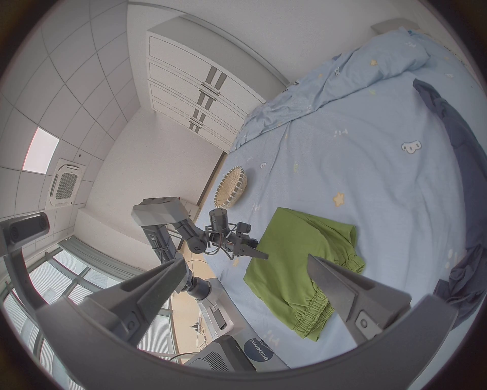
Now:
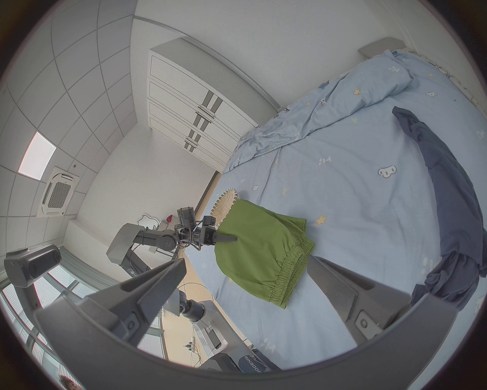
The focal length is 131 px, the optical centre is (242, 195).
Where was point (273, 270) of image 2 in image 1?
moved
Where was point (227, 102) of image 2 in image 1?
[232, 78]
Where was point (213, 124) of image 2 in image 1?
[218, 101]
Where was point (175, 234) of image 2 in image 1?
moved
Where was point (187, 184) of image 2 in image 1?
[194, 166]
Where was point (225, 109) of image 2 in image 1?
[230, 85]
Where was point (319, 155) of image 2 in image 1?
[334, 127]
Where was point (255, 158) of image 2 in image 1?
[263, 134]
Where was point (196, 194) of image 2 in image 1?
[203, 175]
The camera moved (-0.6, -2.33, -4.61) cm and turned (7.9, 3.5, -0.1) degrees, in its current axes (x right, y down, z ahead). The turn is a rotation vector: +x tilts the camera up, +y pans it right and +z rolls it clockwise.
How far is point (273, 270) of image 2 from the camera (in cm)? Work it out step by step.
In image 1: it moved, so can't triangulate
Depth: about 30.8 cm
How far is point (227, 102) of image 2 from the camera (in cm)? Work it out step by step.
In image 1: (232, 78)
Lens distortion: too large to triangulate
Depth: about 119.9 cm
